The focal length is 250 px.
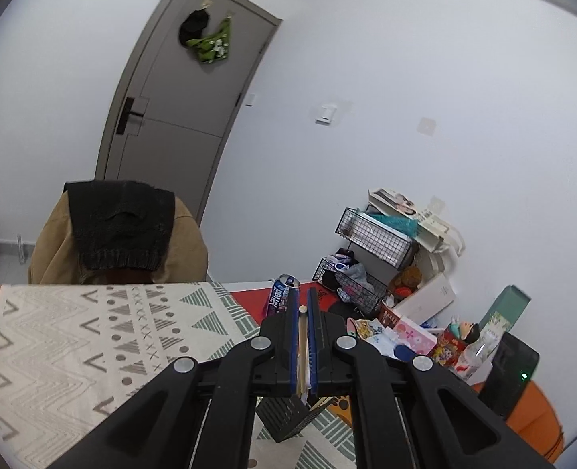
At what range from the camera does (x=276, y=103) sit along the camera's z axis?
4.336 feet

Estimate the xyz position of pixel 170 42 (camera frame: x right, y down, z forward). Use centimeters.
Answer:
(-74.5, -116.9, 103.4)

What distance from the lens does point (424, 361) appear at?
0.063m

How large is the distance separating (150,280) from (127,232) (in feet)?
0.452

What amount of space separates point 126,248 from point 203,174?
135.1 cm

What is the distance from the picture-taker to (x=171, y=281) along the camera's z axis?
589 mm

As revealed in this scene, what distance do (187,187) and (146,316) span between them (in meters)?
1.448

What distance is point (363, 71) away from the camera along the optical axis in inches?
36.13

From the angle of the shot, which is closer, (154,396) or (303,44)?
(154,396)

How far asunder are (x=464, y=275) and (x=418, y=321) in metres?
0.214

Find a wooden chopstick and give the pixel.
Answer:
(301, 349)

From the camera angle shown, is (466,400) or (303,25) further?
(303,25)

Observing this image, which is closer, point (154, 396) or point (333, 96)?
point (154, 396)

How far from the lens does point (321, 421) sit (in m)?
0.342

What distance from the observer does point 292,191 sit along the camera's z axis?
1.203 m

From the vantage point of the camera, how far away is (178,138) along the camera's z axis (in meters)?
1.454

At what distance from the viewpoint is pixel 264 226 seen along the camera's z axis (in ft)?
4.388

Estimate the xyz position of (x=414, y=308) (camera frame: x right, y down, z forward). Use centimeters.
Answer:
(39.6, 23.5, 68.4)
